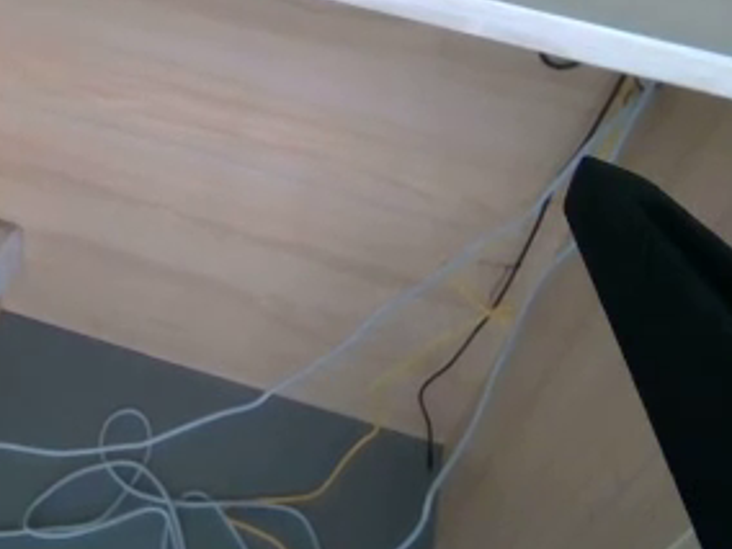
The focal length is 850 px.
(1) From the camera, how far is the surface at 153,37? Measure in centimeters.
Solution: ~86.5 cm
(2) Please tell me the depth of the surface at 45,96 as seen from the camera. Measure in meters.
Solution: ~0.935 m
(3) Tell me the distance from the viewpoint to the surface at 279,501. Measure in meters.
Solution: ~1.154 m
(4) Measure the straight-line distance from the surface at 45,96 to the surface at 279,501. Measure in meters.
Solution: ~0.608 m
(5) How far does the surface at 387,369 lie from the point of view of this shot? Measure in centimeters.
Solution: ~119.3 cm
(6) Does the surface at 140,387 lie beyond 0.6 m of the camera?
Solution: Yes
